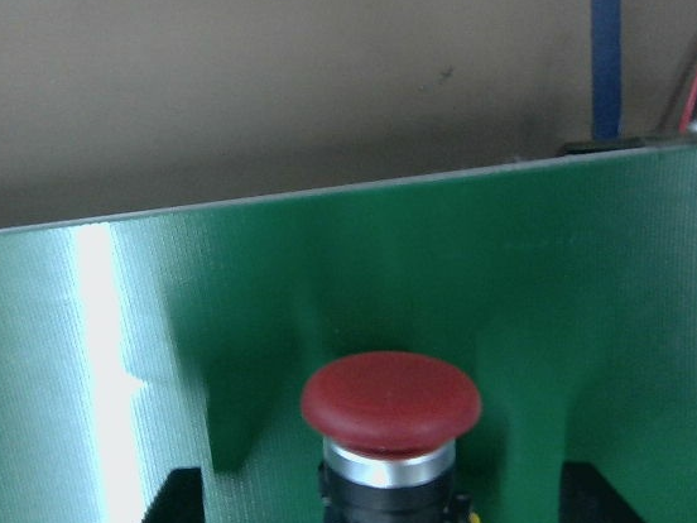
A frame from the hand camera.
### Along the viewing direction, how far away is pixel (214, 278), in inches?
Approximately 5.8 inches.

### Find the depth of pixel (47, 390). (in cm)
Approximately 15.1 centimetres.

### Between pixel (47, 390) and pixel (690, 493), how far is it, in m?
approx 0.174 metres

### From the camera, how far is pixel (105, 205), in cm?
Estimated at 21.0 centimetres.

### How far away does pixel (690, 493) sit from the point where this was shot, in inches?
About 6.3 inches.

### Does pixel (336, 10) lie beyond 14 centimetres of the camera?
yep

